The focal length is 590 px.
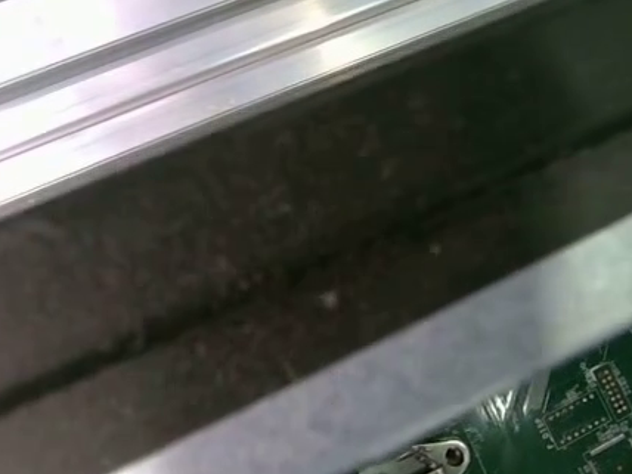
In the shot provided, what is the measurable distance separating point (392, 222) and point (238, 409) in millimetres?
12

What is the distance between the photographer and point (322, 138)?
3.0 cm

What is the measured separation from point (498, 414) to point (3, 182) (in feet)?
0.582

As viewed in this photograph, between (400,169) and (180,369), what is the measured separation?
0.049 feet

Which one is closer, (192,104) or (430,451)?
(430,451)

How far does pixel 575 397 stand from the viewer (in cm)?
18.7

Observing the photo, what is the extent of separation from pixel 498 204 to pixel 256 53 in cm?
19.3

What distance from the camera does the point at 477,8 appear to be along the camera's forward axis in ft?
0.740

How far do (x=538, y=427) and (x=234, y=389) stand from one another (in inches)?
7.01

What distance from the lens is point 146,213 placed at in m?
0.028

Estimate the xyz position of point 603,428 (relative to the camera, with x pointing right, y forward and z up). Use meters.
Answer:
(0.088, 0.187, -0.059)

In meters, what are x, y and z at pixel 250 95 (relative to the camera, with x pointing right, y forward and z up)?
(-0.024, 0.209, 0.051)

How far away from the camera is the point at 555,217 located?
3.3cm

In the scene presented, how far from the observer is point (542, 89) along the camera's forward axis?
0.104 feet

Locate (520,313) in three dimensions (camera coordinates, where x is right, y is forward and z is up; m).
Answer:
(0.011, 0.032, -0.004)

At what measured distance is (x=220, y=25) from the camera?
0.691ft

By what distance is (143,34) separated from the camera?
206 millimetres

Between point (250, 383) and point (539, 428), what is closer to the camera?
point (250, 383)

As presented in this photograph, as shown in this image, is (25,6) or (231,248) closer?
(231,248)

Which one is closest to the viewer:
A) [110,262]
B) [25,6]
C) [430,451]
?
[110,262]

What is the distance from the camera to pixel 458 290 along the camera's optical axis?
31 millimetres

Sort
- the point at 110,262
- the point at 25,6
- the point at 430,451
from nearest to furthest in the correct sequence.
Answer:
the point at 110,262 < the point at 430,451 < the point at 25,6

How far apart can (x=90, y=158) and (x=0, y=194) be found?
0.032 metres
